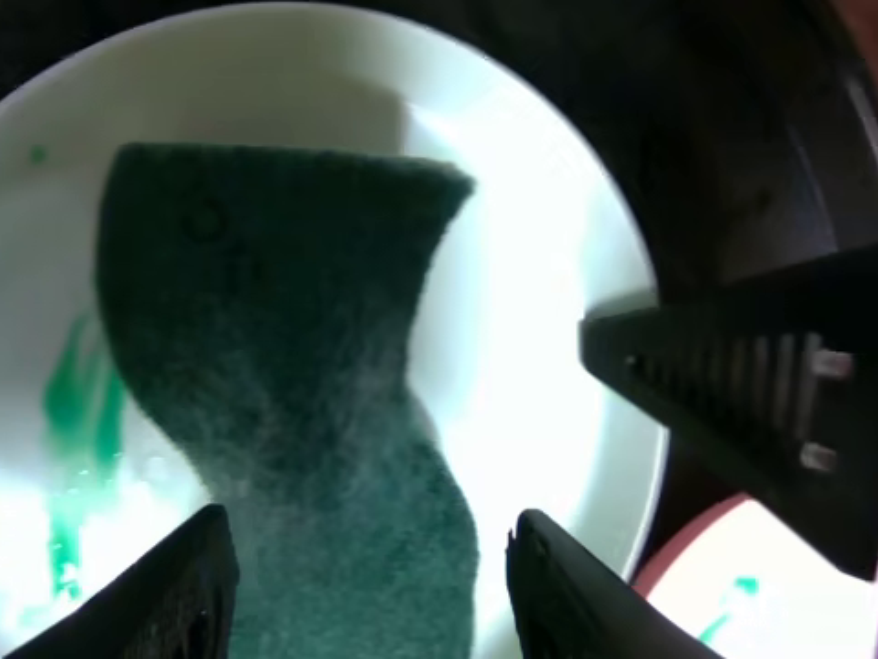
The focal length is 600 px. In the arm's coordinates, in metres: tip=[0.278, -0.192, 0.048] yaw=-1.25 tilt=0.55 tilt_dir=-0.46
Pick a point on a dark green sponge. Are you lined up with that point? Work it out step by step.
Dark green sponge: at (278, 368)
Going straight down, the gripper lands at: (275, 450)
Gap right in the picture ~ 0.001 m
Gap up in the picture ~ 0.021 m
Picture right, in the arm's axes = (cos(yaw), sin(yaw)) = (cos(-1.25), sin(-1.25)) = (0.315, -0.949)
Picture up, in the arm's axes = (-sin(yaw), cos(yaw)) = (0.949, 0.315)
Move = gap right * picture right + gap up * picture up = 0.001 * (0.315, -0.949) + 0.021 * (0.949, 0.315) = (0.020, 0.006) m
New position = tip + move = (0.278, -0.192) + (0.020, 0.006) = (0.298, -0.186) m
Distance to move = sqrt(0.020**2 + 0.006**2) = 0.021 m
Lined up (within 0.02 m)? 0.021 >= 0.02, so no
